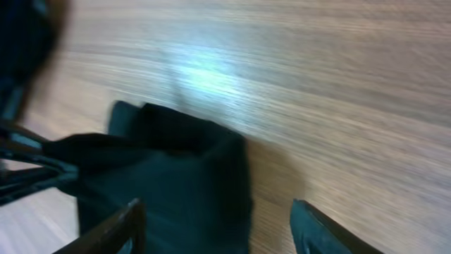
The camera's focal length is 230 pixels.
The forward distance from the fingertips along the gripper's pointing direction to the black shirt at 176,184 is 9.7 centimeters.
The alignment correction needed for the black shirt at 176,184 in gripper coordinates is 4.4 centimeters to the left and 6.5 centimeters down.
